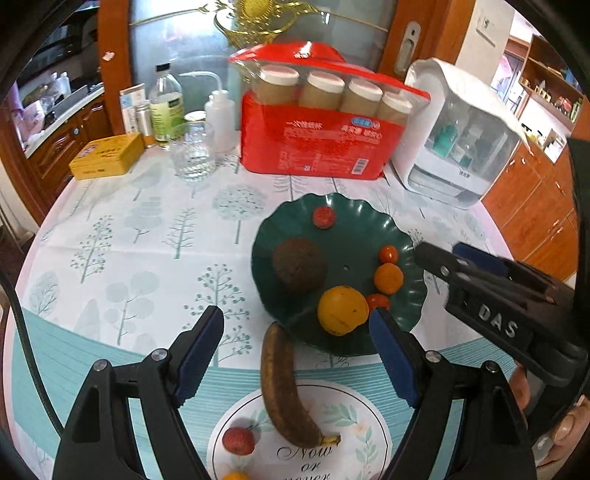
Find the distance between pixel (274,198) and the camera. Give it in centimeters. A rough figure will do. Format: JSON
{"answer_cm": 36}

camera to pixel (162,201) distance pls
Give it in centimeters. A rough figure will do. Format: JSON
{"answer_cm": 33}

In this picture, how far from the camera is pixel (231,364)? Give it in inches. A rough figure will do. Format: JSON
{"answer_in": 8}

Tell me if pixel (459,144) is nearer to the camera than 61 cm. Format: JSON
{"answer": true}

